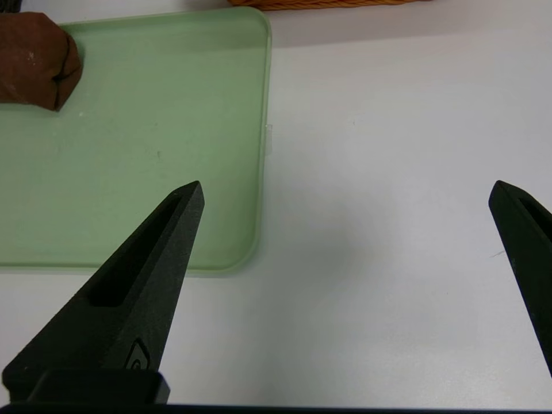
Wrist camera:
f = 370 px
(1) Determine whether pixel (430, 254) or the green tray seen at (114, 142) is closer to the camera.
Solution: Pixel (430, 254).
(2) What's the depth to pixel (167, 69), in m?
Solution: 0.398 m.
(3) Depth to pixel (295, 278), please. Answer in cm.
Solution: 31.0 cm.
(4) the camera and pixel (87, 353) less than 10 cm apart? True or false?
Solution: True.
